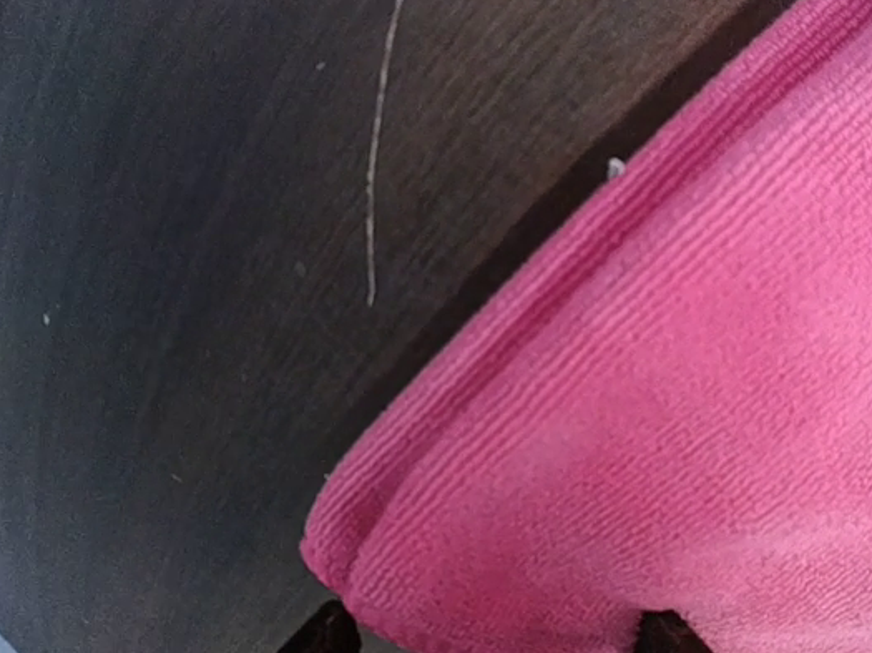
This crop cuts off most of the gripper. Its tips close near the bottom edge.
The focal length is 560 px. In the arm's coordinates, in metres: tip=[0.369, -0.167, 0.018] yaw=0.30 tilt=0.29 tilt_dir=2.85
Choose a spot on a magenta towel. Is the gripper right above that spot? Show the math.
Magenta towel: pixel (726, 414)
Spot straight below the gripper: (496, 633)
Error right in the image ≈ 0.033 m
Error up in the image ≈ 0.046 m
Image right, in the arm's axes = (cos(yaw), sin(yaw)) = (cos(0.30), sin(0.30)) = (0.955, 0.296)
Image up, in the arm's axes = (-sin(yaw), cos(yaw)) = (-0.296, 0.955)
Move = error right × image right + error up × image up = 0.033 × (0.955, 0.296) + 0.046 × (-0.296, 0.955) = (0.018, 0.054) m
Goal = tip + move = (0.369, -0.167) + (0.018, 0.054) = (0.387, -0.113) m
Length of the move = √(0.018² + 0.054²) = 0.057 m
Lined up (within 0.02 m)? 0.057 ≥ 0.02, so no
